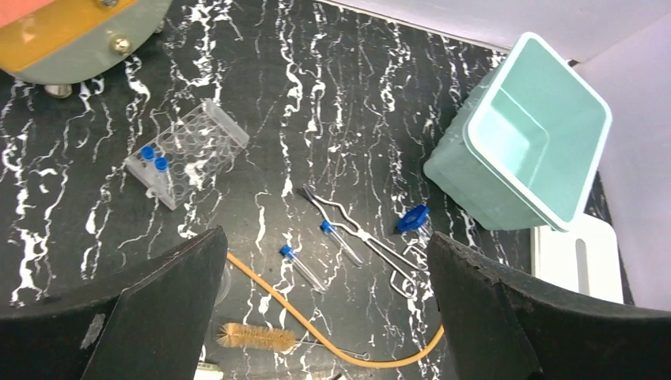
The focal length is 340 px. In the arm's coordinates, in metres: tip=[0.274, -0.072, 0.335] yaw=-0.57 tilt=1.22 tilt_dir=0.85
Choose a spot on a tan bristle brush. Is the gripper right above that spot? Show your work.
Tan bristle brush: pixel (240, 336)
Spot straight below the gripper: (234, 280)
Gap right in the image ≈ 0.010 m
Gap up in the image ≈ -0.065 m
Image right, in the arm's axes = (cos(yaw), sin(yaw)) = (cos(-0.57), sin(-0.57)) = (0.842, -0.540)
Image up, in the arm's axes = (-sin(yaw), cos(yaw)) = (0.540, 0.842)
Move = gap right * image right + gap up * image up = 0.010 * (0.842, -0.540) + (-0.065) * (0.540, 0.842) = (-0.027, -0.060) m
New position = tip + move = (0.274, -0.072) + (-0.027, -0.060) = (0.247, -0.132) m
Distance to move = sqrt((-0.027)^2 + (-0.060)^2) = 0.066 m
Lined up (within 0.02 m)? 0.066 >= 0.02, so no
